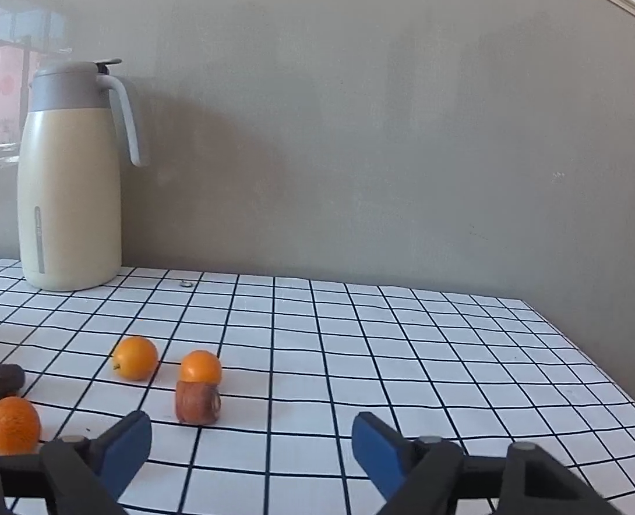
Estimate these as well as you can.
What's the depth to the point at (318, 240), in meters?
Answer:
0.592 m
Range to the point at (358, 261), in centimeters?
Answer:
60.4 cm
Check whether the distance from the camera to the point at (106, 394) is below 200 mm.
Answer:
No
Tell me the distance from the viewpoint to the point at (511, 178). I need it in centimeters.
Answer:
59.4 cm
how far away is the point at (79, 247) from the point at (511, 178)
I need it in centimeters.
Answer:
58.6 cm
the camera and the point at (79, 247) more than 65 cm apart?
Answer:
No
